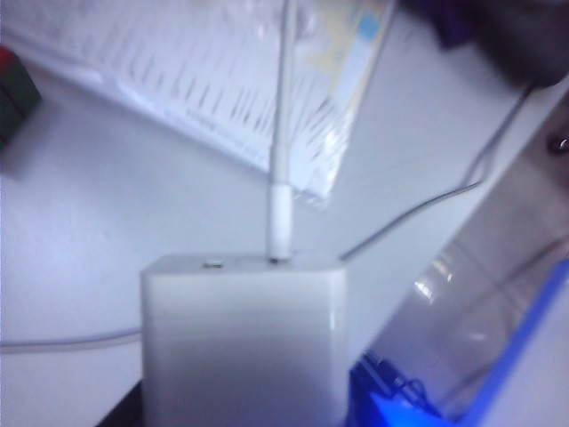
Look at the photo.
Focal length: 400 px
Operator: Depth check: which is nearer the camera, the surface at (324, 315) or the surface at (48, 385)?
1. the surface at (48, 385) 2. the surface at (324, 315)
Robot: 2.
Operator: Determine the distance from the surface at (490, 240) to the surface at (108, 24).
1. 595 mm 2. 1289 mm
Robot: 2.
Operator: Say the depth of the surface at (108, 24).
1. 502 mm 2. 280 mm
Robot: 2.
